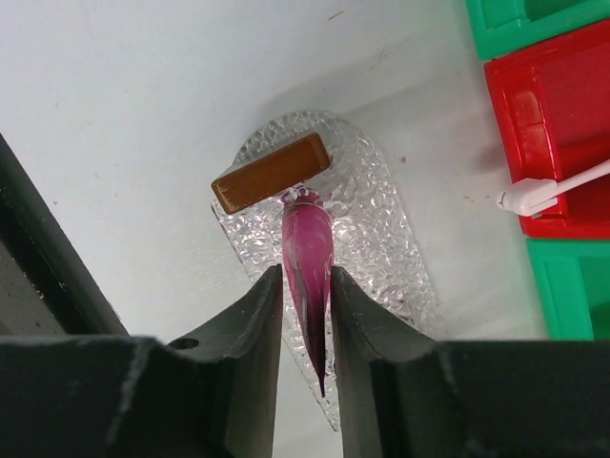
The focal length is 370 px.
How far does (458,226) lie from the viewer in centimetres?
28.2

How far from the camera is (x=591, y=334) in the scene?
260mm

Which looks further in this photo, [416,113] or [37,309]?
[37,309]

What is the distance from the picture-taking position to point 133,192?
264 mm

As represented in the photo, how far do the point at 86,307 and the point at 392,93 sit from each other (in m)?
0.282

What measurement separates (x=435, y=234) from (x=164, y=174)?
7.99 inches

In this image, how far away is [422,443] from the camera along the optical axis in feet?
0.141

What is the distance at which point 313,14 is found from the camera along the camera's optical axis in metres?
0.236

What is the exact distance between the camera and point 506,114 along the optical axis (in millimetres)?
227

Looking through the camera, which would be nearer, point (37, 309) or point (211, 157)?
point (211, 157)

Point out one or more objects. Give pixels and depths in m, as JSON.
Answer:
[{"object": "brown handle", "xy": [272, 172], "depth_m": 0.182}]

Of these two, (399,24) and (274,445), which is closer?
(399,24)

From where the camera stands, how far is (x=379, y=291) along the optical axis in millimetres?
292

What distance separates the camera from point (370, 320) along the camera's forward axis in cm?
9.0

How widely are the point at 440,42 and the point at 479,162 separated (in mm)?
87

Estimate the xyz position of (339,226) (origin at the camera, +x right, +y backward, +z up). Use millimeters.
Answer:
(22, -275, 4)

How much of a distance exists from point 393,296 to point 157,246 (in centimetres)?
18.4

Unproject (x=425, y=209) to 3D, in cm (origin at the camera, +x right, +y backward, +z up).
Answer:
(8.6, -27.7, 1.6)
